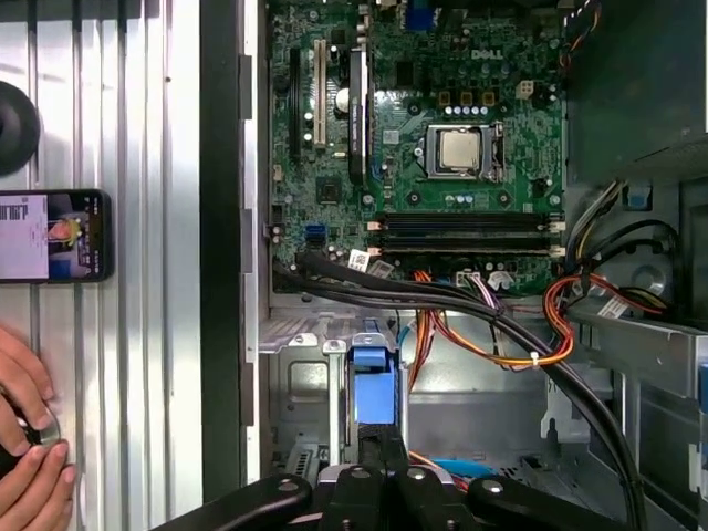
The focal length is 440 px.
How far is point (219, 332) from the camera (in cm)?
21.0
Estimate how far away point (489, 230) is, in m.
0.360
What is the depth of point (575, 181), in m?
0.361
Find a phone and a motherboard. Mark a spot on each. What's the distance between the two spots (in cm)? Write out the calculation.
Phone: pixel (55, 231), depth: about 37.0 cm
Motherboard: pixel (418, 148), depth: about 36.2 cm
Difference in the image plane: about 31.5 cm
Depth difference = 37.0 - 36.2 = 0.8 cm
Straight-line distance = sqrt(difference in the image plane^2 + depth difference^2) = sqrt(31.5^2 + 0.8^2) = 31.5 cm
